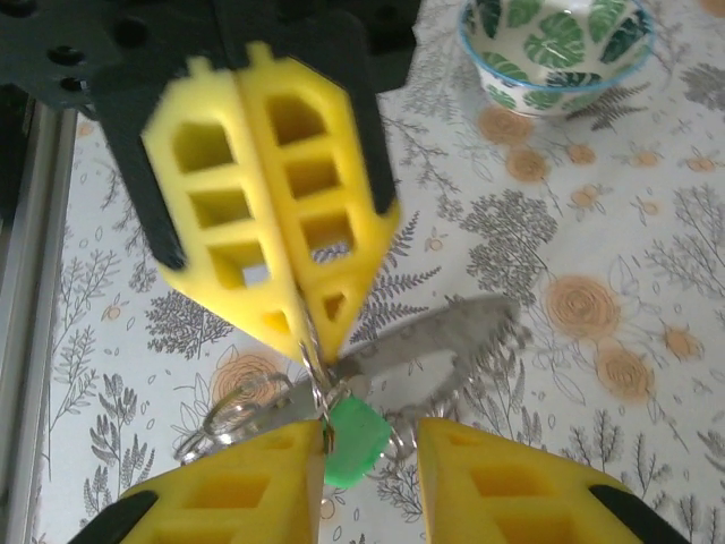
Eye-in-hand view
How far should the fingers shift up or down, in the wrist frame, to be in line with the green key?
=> down 1.3 cm
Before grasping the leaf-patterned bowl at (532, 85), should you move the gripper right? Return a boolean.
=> true
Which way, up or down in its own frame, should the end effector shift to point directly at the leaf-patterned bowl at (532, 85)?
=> up
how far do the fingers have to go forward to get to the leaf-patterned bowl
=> approximately 21.8 cm
